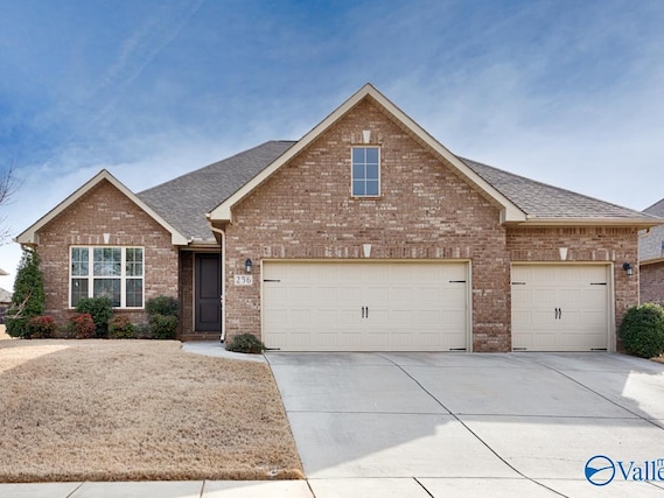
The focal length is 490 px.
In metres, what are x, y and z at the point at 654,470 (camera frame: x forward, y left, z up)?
(6.02, -3.95, -2.72)

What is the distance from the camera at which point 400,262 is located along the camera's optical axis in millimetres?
12541

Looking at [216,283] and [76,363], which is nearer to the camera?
[76,363]

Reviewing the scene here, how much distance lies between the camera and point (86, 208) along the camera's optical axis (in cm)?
1545

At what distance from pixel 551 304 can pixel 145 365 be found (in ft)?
33.1

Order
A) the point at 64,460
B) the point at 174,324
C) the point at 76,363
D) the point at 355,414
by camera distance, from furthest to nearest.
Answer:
the point at 174,324
the point at 76,363
the point at 355,414
the point at 64,460

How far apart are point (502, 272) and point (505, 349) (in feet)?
6.40

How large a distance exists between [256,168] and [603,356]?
45.9 ft

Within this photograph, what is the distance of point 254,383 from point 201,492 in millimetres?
3759

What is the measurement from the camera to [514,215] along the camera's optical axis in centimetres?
1208

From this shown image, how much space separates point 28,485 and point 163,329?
31.9 ft

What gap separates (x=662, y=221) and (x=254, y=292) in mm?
10604

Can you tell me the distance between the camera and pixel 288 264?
1245 cm

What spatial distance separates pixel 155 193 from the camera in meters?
18.2

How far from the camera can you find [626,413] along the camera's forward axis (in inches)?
316

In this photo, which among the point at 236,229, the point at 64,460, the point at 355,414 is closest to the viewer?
the point at 64,460

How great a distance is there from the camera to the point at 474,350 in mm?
12348

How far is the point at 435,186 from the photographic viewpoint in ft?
40.8

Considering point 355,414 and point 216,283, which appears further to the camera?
point 216,283

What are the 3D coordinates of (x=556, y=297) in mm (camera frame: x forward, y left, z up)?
(12999, -5942, -1298)

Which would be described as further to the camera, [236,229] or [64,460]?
[236,229]

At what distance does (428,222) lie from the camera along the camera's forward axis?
12417 mm

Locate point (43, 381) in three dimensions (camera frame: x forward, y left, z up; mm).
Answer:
(8026, 4724, -2180)
